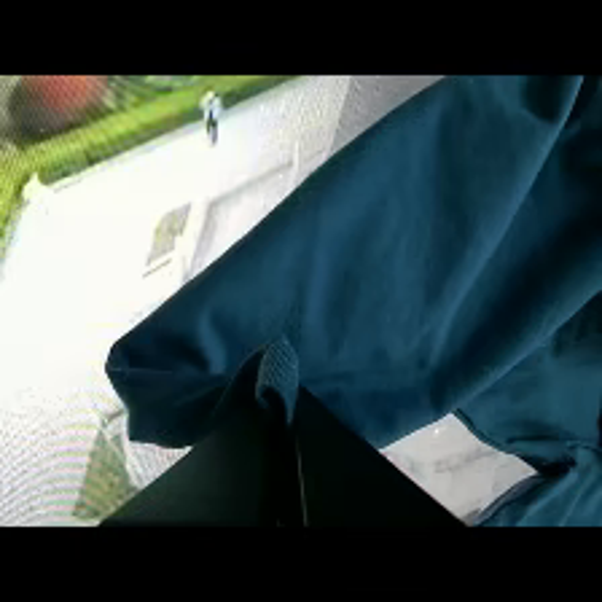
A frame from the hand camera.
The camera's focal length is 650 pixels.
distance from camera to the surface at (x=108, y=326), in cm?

approx. 20.6 cm

